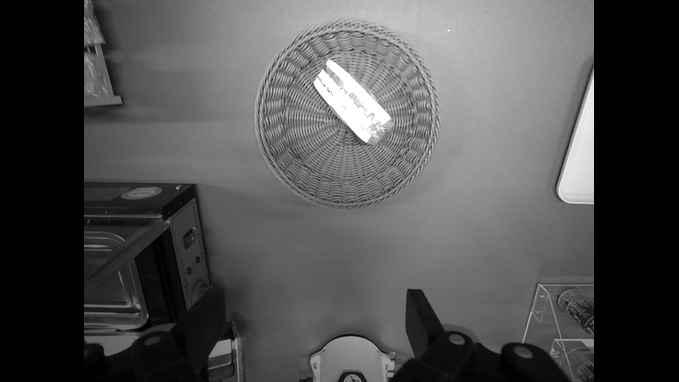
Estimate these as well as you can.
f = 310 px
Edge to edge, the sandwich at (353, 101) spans 0.054 m.
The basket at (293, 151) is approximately 0.289 m in width.
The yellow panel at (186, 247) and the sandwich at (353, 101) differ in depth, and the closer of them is the sandwich.
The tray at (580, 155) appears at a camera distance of 0.553 m.
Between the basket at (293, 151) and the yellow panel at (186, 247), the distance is 0.249 m.
